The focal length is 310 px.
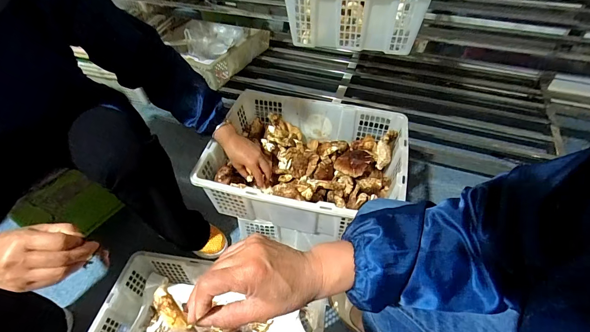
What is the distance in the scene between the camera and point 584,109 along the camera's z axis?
1303 mm

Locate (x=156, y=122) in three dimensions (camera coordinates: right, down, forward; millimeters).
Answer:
(-520, -163, 1147)

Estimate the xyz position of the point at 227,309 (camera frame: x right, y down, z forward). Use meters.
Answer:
(-0.067, 0.142, 0.304)

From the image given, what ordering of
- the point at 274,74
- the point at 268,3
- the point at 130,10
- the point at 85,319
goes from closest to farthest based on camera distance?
the point at 85,319, the point at 268,3, the point at 130,10, the point at 274,74

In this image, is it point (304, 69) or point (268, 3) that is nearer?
point (268, 3)

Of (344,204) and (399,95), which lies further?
(399,95)

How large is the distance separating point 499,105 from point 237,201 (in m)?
1.210

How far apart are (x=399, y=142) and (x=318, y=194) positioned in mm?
241

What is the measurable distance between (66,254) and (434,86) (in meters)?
1.444

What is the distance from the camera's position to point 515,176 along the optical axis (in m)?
0.299

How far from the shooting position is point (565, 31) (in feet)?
2.946

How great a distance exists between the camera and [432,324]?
1.361 ft

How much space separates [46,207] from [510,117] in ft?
5.294

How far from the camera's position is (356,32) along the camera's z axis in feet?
2.389

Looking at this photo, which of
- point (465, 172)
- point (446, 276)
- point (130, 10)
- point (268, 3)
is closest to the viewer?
point (446, 276)

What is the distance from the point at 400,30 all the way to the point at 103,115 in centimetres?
66.3

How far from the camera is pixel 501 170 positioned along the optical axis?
3.513ft

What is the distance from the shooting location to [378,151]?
0.836 meters

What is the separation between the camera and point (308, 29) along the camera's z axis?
754 millimetres

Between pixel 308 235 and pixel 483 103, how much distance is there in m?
1.027

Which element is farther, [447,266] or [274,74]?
[274,74]

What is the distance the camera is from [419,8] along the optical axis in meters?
0.654

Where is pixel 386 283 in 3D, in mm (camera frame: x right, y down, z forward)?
(97, 125, 327)
